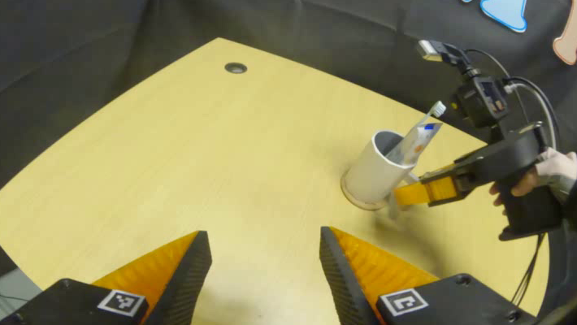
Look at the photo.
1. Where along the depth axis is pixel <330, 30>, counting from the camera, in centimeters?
Approx. 74.3 centimeters.
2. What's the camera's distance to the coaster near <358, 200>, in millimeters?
Approx. 439 millimeters.
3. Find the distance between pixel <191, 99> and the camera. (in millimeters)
Approx. 509 millimeters.
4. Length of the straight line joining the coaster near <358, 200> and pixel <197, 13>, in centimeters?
Approx. 93.4 centimeters.
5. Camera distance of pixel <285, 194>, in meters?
Approx. 0.421 meters.
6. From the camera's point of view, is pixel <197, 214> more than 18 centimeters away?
Yes.
